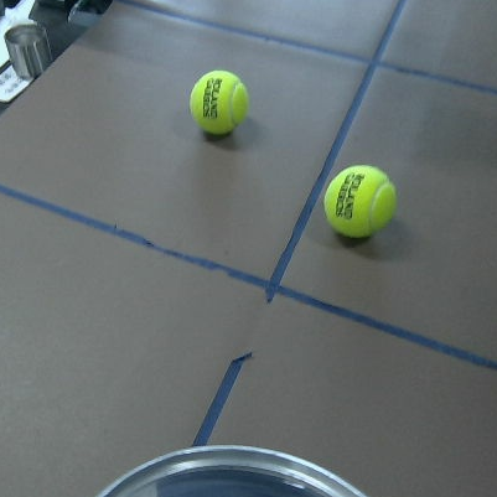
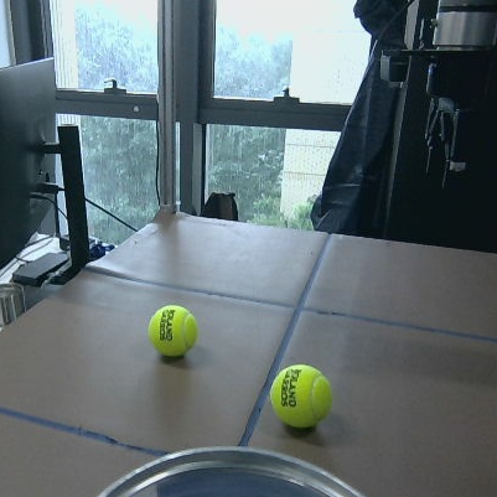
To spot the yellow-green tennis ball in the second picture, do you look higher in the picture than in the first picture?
No

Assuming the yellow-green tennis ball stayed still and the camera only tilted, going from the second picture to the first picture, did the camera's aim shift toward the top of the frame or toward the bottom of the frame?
Toward the bottom of the frame

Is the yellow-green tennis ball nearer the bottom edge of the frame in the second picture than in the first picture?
Yes

